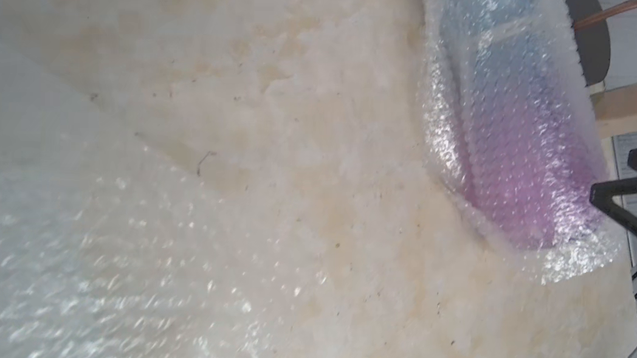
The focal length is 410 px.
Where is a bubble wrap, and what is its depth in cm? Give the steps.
Location: (511, 136)
Edges: (420, 103), (579, 63)
Apparent size = √((579 - 420)² + (103 - 63)²) = 164 px
Actual size ≈ 12.6 cm
Depth = focal length × actual size / apparent size = 410 × 12.6 / 164 = 31.5 cm
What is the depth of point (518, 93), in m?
0.304
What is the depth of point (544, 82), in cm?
30.4
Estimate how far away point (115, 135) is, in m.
0.214
